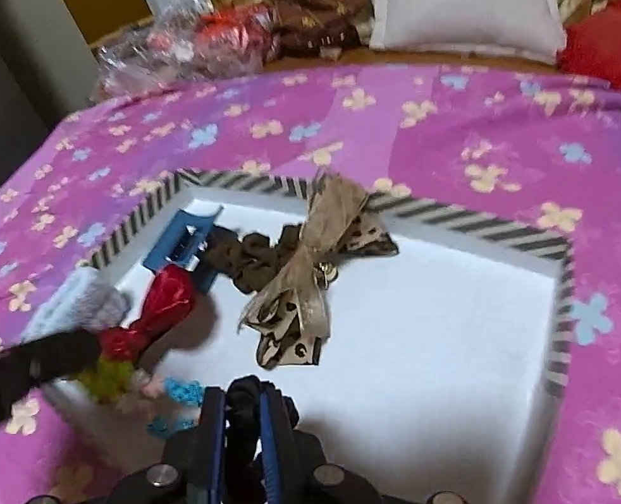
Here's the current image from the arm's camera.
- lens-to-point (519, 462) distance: 15.1 cm
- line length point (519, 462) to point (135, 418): 22.5 cm
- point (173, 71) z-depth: 79.8 cm
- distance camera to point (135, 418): 20.9 cm
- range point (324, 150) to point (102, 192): 29.4 cm
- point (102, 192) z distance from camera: 44.8 cm
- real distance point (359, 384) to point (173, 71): 84.6 cm
